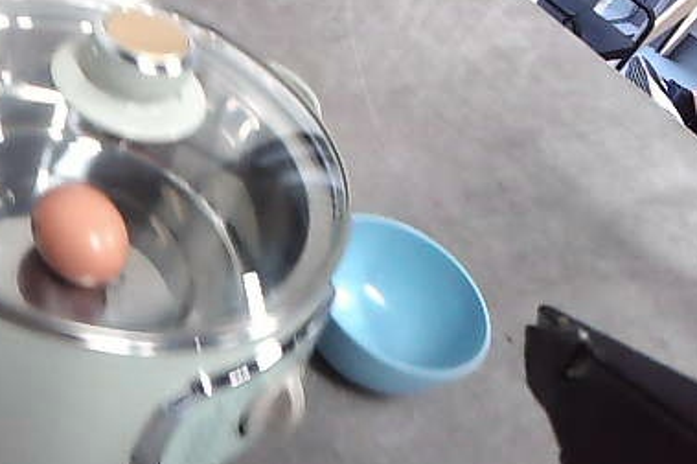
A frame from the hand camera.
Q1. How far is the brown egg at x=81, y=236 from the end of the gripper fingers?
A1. around 28.9 cm

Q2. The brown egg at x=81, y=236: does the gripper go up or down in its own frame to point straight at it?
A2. down

